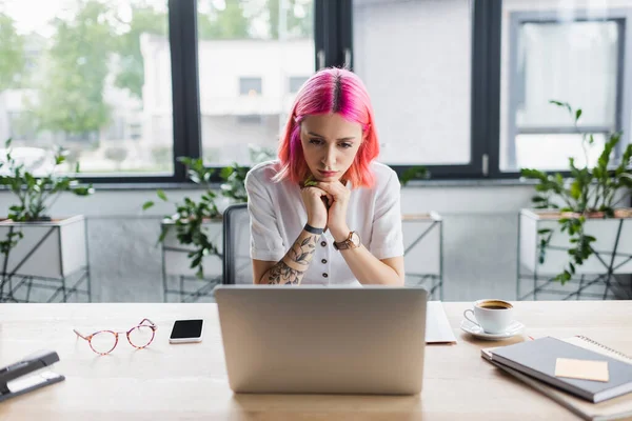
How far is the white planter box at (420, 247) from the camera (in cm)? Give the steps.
Edges: (422, 213), (422, 274)
Real size across the view ≈ 27.1 cm
Size in pixels = 274 − 213 = 61 px
Focal length ≈ 650 px
Depth = focal length × real size ÷ size in pixels = 650 × 27.1 ÷ 61 = 288.8 cm
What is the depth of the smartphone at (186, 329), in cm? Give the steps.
Edges: (171, 331), (202, 331)
Real size across the view ≈ 6.4 cm
Size in pixels = 202 − 171 = 31 px
Depth = focal length × real size ÷ size in pixels = 650 × 6.4 ÷ 31 = 134.2 cm
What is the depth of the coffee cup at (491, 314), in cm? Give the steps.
Edges: (464, 316), (512, 316)
Real size across the view ≈ 9.4 cm
Size in pixels = 512 − 464 = 48 px
Depth = focal length × real size ÷ size in pixels = 650 × 9.4 ÷ 48 = 127.3 cm
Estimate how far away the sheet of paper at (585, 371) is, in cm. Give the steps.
Edges: (555, 367), (609, 372)
Real size across the view ≈ 8.8 cm
Size in pixels = √((609 − 555)² + (372 − 367)²) = 54 px
Depth = focal length × real size ÷ size in pixels = 650 × 8.8 ÷ 54 = 105.9 cm
